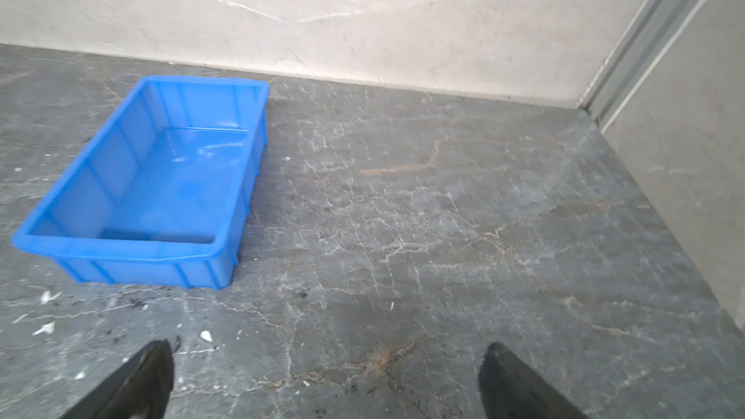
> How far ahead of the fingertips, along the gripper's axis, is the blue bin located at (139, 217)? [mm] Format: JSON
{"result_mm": 175}
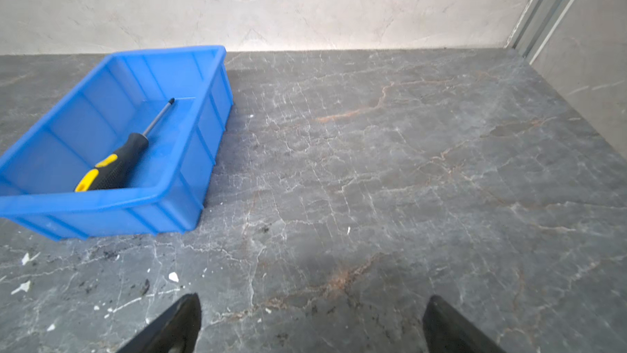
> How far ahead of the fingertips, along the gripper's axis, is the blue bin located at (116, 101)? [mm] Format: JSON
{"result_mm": 205}
